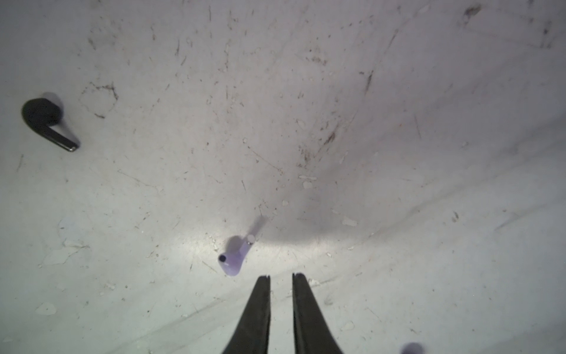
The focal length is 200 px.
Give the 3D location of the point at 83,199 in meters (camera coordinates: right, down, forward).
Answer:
(-0.134, 0.018, 0.135)

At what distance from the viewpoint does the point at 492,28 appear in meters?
0.11

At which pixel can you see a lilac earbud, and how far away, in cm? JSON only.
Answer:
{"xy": [234, 259], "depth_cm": 13.2}

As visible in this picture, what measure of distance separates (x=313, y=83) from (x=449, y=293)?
0.16m

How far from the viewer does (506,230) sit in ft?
0.42

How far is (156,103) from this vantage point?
12.4 centimetres

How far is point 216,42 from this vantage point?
0.12 metres

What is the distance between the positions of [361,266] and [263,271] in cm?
6.7

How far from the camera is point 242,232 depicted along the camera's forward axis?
0.13 meters

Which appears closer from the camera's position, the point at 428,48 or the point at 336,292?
the point at 428,48

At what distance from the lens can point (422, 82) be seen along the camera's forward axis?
0.12m

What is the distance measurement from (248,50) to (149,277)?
0.16m

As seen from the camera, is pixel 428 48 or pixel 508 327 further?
pixel 508 327

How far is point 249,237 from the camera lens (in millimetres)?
134

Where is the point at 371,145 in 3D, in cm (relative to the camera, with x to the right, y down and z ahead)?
(5.7, -1.5, 12.3)

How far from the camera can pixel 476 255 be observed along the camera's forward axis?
13.0 centimetres

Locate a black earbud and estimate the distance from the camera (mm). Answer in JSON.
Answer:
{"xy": [46, 118], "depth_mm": 120}

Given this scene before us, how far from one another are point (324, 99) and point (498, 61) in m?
0.10
